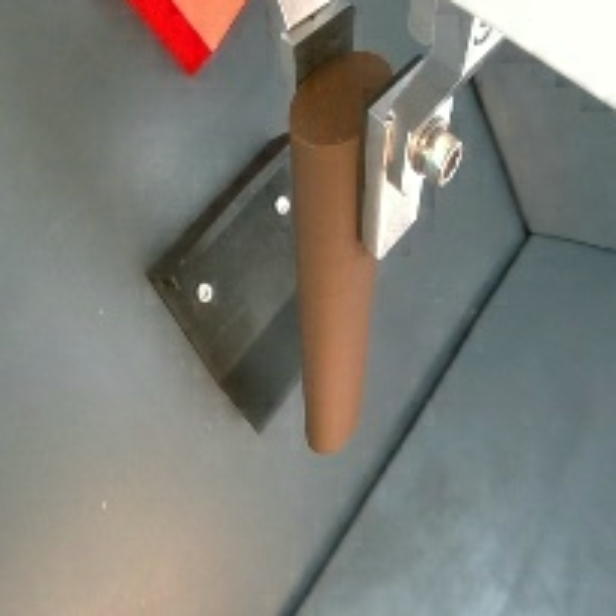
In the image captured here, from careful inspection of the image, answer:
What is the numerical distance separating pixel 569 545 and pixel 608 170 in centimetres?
27.1

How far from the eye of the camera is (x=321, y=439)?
227 mm

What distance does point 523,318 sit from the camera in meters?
0.457

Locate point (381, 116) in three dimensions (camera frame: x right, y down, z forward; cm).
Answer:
(1.8, -3.5, 11.1)

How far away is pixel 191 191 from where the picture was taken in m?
0.327

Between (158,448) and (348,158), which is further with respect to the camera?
(158,448)

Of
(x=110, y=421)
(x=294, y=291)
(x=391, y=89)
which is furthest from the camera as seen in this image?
(x=294, y=291)

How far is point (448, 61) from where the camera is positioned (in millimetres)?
107

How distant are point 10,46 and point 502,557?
0.438 meters

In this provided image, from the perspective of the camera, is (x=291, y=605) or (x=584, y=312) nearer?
(x=291, y=605)

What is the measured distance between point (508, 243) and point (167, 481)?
1.231 feet

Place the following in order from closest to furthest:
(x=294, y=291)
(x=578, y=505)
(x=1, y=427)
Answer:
(x=1, y=427) → (x=294, y=291) → (x=578, y=505)

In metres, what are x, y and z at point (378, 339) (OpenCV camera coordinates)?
(0.062, 0.021, 0.411)

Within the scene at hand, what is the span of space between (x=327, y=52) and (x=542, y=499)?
1.216 ft

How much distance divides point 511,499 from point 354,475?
134 millimetres

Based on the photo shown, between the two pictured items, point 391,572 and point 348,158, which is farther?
point 391,572

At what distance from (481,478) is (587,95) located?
288 millimetres

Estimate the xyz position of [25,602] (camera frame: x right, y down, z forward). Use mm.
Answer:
(-169, 132, 294)

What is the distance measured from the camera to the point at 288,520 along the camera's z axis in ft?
1.241

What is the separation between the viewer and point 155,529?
0.328 meters

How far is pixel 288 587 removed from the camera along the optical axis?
1.250ft

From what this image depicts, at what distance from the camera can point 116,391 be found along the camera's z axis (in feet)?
1.022

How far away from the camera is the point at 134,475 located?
12.59 inches
